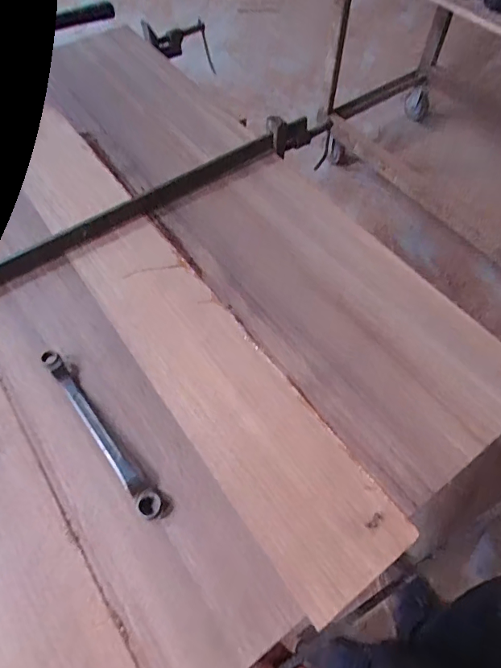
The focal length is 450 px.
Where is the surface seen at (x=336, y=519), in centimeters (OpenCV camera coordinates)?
(7.3, 15.7, 38.1)

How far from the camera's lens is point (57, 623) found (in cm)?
35.1

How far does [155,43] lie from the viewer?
0.741m

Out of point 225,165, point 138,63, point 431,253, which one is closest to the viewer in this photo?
point 225,165

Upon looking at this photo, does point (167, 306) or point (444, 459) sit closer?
point (444, 459)

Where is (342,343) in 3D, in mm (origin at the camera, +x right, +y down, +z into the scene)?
(97, 10, 472)

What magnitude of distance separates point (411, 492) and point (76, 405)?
318 millimetres

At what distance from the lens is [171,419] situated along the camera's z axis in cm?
43.1

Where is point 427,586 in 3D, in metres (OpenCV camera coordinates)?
(0.399, 0.569, 1.016)

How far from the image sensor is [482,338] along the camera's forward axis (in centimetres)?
47.1

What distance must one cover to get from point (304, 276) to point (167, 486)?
27.0cm

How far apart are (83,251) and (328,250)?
28.9 cm

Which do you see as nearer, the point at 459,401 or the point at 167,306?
the point at 459,401

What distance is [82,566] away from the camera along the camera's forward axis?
0.370 metres

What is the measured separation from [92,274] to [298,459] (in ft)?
1.012

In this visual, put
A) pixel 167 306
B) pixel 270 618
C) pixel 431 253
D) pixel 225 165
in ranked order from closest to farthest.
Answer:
pixel 270 618
pixel 167 306
pixel 225 165
pixel 431 253

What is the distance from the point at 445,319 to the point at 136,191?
405 millimetres

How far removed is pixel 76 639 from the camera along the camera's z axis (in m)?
0.346

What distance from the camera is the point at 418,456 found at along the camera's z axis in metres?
0.410

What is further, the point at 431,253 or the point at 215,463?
the point at 431,253

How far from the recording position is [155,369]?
1.503ft

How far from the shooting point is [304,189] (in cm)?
58.4

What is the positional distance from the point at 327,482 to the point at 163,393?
0.579ft
